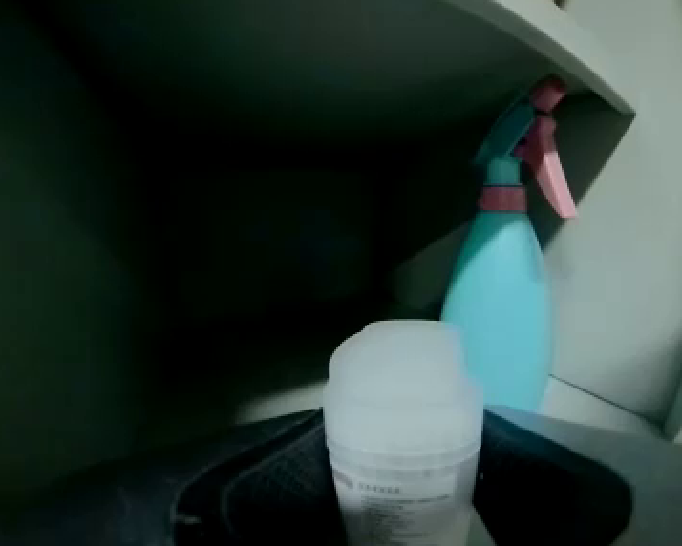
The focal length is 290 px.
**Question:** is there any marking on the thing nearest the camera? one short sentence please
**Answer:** yes, it has several lines of small dark printed text on its front.

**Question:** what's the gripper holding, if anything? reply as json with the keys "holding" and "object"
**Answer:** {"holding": true, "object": "white plastic bottle"}

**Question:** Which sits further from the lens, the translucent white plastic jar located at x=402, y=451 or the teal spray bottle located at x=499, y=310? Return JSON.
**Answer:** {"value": "teal spray bottle"}

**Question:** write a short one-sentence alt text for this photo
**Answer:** a gripper holds a white plastic container in front of a dark shelf space with a teal and pink spray bottle on the right.

